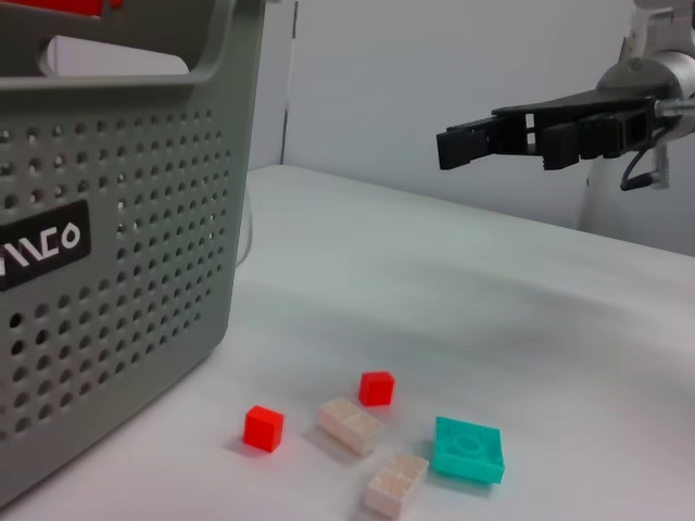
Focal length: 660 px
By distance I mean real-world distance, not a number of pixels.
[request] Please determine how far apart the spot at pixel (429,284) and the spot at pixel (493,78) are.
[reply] 37.4 cm
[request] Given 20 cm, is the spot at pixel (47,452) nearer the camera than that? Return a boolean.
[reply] false
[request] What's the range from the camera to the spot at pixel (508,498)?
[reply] 29.8 cm
